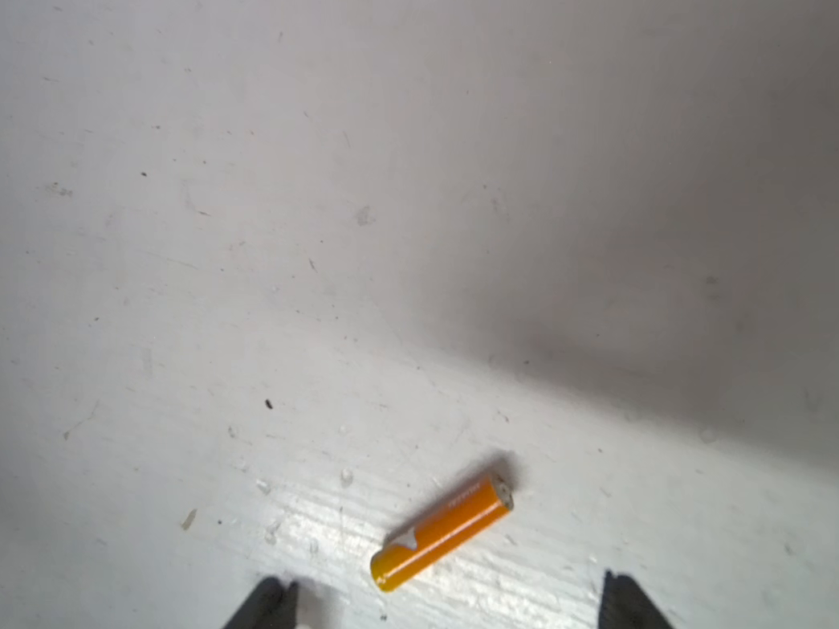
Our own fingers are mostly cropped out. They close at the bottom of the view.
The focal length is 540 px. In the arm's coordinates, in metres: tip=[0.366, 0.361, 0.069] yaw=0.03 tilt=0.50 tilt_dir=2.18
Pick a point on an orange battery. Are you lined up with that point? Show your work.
Orange battery: pixel (484, 500)
Where the gripper would land: (492, 494)
Error right in the picture ~ -0.002 m
Error up in the picture ~ -0.001 m
Picture right, in the arm's axes = (cos(yaw), sin(yaw)) = (cos(0.03), sin(0.03)) = (1.000, 0.030)
Picture up, in the arm's axes = (-sin(yaw), cos(yaw)) = (-0.030, 1.000)
Move = error right * picture right + error up * picture up = -0.002 * (1.000, 0.030) + (-0.001) * (-0.030, 1.000) = (-0.002, -0.001) m
New position = tip + move = (0.366, 0.361) + (-0.002, -0.001) = (0.364, 0.360) m
Distance to move = sqrt((-0.002)**2 + (-0.001)**2) = 0.002 m
Lined up (within 0.02 m)? 0.002 < 0.02, so yes
